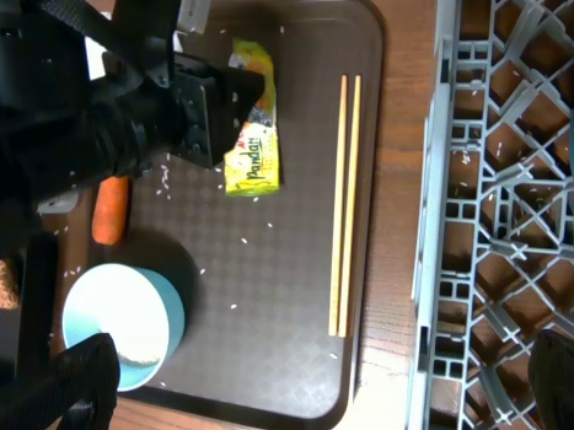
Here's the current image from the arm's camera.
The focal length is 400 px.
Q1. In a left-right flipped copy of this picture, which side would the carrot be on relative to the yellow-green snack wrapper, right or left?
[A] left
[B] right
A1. B

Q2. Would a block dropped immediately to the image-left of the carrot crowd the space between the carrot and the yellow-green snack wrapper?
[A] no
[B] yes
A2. A

